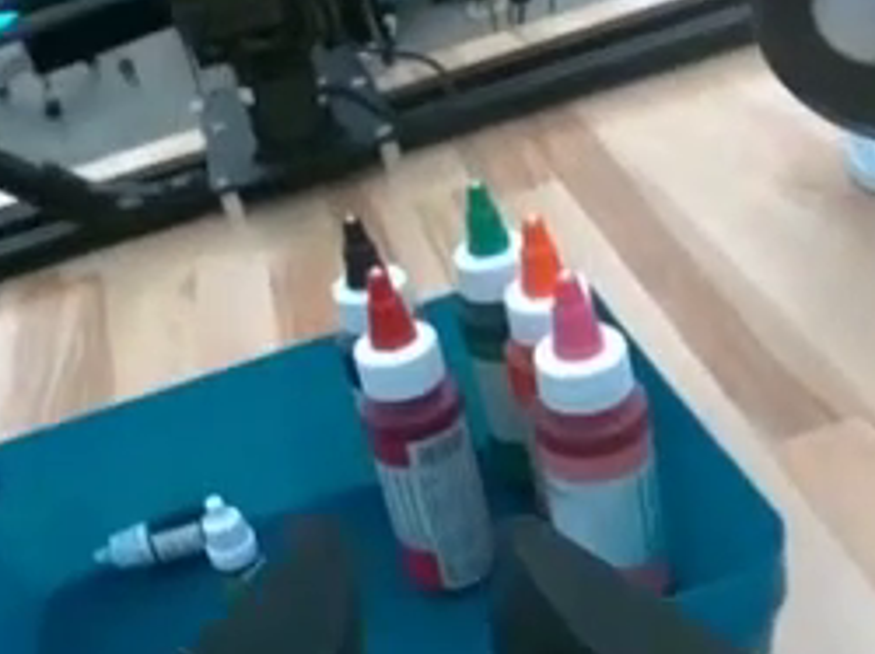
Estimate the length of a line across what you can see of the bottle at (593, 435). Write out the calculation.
True size ~ 3.2 cm
Edge pixels: (536, 443), (647, 429)
Size in the image = sqrt((647 - 536)**2 + (443 - 429)**2) = 112 px
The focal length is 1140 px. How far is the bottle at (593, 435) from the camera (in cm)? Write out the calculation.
Depth = focal length * true size / size in the image = 1140 * 3.2 / 112 = 32.6 cm
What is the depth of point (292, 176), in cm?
74.2
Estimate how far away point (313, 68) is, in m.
0.728
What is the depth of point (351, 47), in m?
0.822
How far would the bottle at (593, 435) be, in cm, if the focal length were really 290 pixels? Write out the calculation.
Depth = focal length * true size / size in the image = 290 * 3.2 / 112 = 8.3 cm
